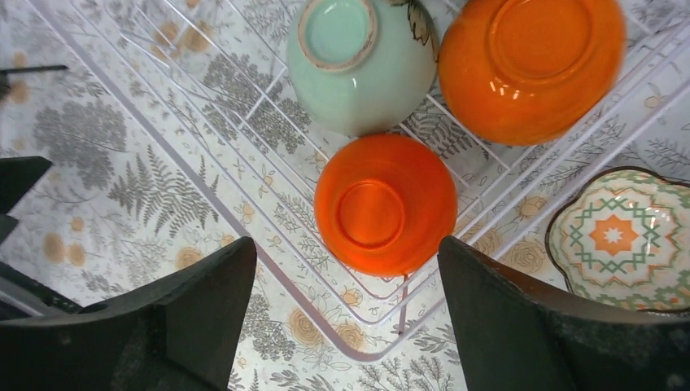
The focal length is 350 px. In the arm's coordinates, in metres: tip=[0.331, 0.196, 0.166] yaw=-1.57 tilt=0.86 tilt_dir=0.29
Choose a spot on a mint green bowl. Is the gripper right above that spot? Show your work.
Mint green bowl: at (360, 61)
Spot straight below the gripper: (387, 220)
Offset right in the image ≈ -0.016 m
Offset up in the image ≈ 0.100 m
Image right, in the arm's axes = (cos(yaw), sin(yaw)) = (cos(-1.57), sin(-1.57)) = (0.001, -1.000)
Image up, in the arm's axes = (-sin(yaw), cos(yaw)) = (1.000, 0.001)
Move = offset right × image right + offset up × image up = -0.016 × (0.001, -1.000) + 0.100 × (1.000, 0.001) = (0.100, 0.016) m
New position = tip + move = (0.331, 0.196) + (0.100, 0.016) = (0.431, 0.212) m
Distance to move = √(0.100² + 0.016²) = 0.101 m
Lined up (within 0.02 m)? 0.101 ≥ 0.02, so no
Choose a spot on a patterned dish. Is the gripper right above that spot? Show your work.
Patterned dish: at (622, 236)
Spot straight below the gripper: (387, 220)
Offset right in the image ≈ 0.158 m
Offset up in the image ≈ -0.017 m
Image right, in the arm's axes = (cos(yaw), sin(yaw)) = (cos(-1.57), sin(-1.57)) = (0.001, -1.000)
Image up, in the arm's axes = (-sin(yaw), cos(yaw)) = (1.000, 0.001)
Move = offset right × image right + offset up × image up = 0.158 × (0.001, -1.000) + (-0.017) × (1.000, 0.001) = (-0.017, -0.158) m
New position = tip + move = (0.331, 0.196) + (-0.017, -0.158) = (0.314, 0.038) m
Distance to move = √((-0.017)² + (-0.158)²) = 0.159 m
Lined up (within 0.02 m)? 0.159 ≥ 0.02, so no
